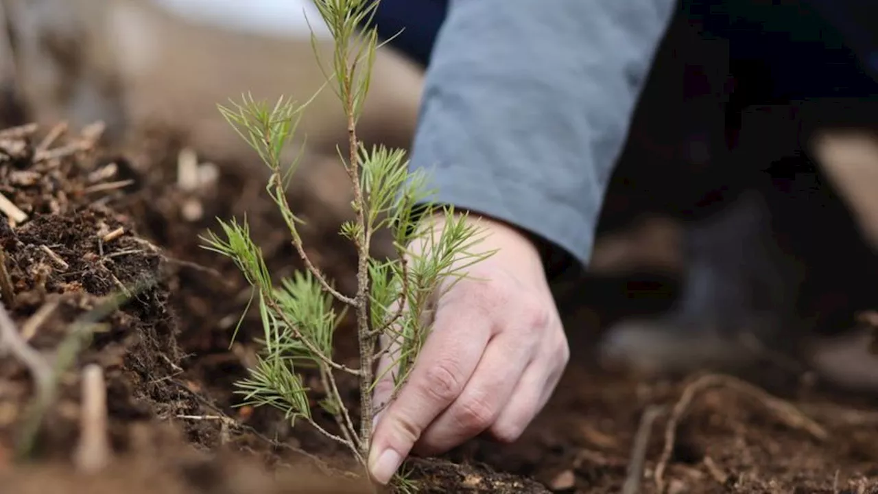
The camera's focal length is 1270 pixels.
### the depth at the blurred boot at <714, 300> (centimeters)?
Depth: 130.9 centimetres.

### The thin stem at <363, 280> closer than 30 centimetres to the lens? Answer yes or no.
No.

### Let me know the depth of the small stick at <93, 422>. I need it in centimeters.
I'd say 46.4 centimetres.

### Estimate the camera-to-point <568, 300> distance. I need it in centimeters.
Point <568, 300> sits about 131.3 centimetres away.

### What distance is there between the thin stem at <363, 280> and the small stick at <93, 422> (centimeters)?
It comes to 15.3 centimetres.

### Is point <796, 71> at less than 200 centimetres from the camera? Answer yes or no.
Yes.

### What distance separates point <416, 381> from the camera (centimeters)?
Its depth is about 61.5 centimetres.

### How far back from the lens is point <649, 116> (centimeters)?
122.6 centimetres.

